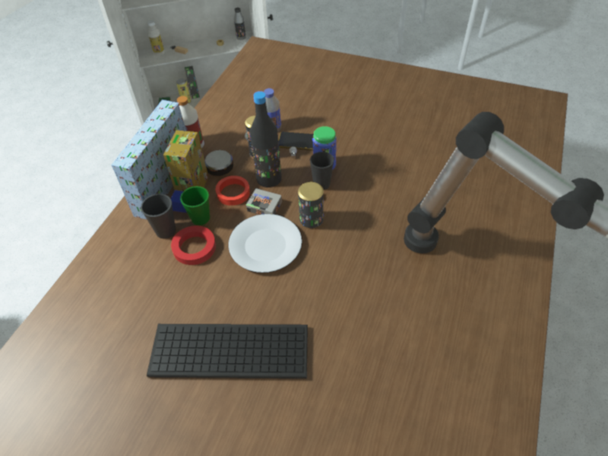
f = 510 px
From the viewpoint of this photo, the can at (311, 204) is 1.33m away.
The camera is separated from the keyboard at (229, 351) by 1.17m.
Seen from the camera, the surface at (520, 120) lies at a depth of 1.67m.
